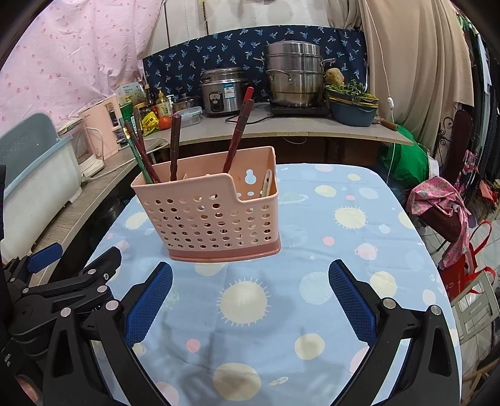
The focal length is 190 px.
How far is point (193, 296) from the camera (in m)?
0.243
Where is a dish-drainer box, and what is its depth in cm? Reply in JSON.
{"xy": [209, 216], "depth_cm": 23.4}
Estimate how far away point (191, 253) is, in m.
0.284
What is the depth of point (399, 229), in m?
0.282
